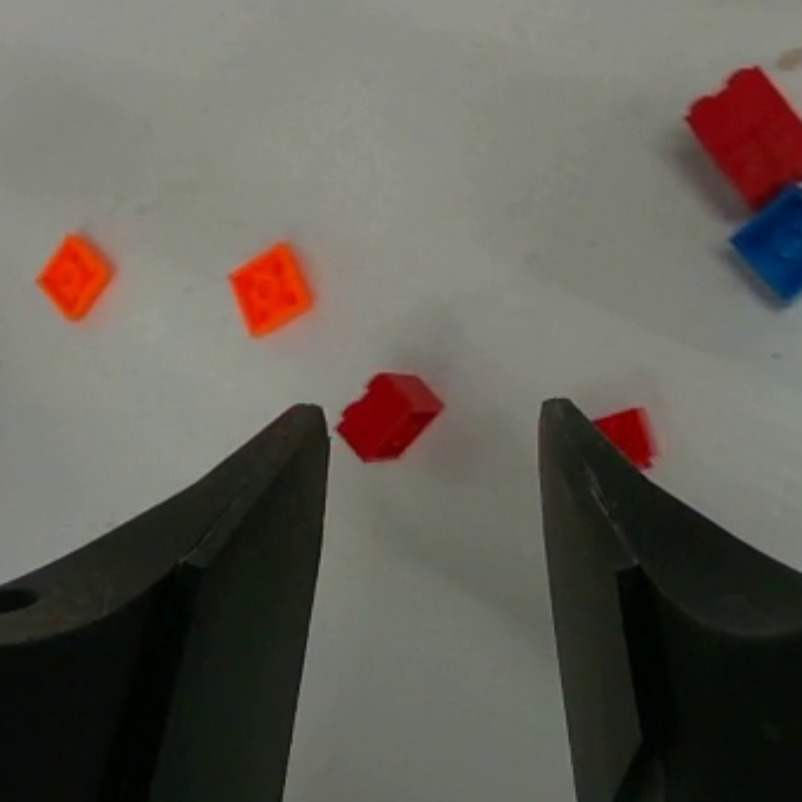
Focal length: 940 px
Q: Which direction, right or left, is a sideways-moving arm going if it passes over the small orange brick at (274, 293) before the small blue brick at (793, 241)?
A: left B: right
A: B
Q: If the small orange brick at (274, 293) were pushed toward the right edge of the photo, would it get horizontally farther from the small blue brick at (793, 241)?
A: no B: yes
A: A
